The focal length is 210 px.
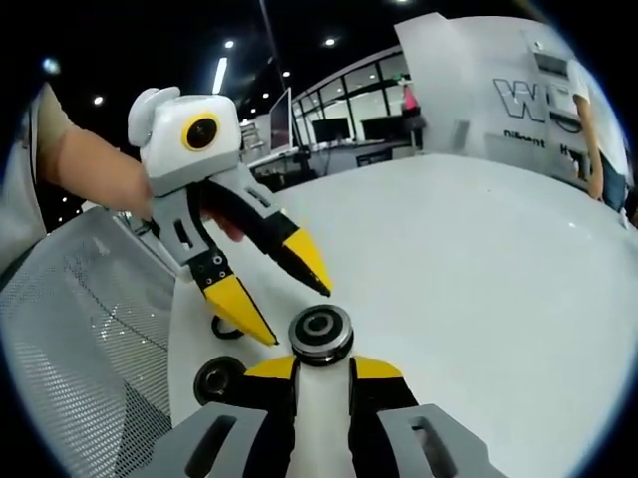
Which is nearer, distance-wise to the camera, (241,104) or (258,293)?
(258,293)

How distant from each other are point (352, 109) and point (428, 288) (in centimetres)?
397.6

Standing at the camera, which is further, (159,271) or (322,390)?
(159,271)

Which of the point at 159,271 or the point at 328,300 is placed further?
the point at 159,271

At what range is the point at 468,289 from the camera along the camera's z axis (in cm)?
15.1

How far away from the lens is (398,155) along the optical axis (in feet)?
6.460

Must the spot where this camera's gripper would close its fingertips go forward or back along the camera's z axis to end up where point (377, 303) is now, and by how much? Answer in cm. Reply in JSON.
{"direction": "forward", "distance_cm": 4.0}

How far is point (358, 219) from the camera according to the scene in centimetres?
31.7

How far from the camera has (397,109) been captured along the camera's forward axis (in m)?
2.475

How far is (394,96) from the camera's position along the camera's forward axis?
2.377 metres

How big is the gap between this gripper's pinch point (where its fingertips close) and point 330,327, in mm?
15

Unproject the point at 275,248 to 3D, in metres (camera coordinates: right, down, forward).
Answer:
(-0.032, -0.003, 0.145)

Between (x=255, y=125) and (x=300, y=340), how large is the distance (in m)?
4.824

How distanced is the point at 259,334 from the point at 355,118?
398.8 cm

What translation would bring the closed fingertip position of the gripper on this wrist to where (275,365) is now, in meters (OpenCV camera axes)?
(-0.027, -0.005, -0.033)

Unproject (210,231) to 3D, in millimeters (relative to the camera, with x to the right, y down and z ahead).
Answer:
(-250, -48, 429)

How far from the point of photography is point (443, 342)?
4.64 inches

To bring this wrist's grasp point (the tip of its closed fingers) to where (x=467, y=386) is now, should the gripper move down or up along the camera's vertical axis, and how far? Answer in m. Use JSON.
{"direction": "down", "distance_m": 0.019}

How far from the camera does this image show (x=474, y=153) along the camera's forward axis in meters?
1.359

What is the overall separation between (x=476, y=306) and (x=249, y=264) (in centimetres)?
25.4

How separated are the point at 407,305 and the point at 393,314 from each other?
0.59 inches

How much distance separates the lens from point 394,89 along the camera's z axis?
2.300 m

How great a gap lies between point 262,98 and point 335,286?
474.1 cm

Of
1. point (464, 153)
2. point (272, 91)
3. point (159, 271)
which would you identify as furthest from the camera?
point (272, 91)

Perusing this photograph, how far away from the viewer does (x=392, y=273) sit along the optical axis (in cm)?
19.3

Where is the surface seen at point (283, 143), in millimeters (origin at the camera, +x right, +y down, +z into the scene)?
(-143, -410, 711)

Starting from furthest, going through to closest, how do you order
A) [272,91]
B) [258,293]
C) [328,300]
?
[272,91], [258,293], [328,300]
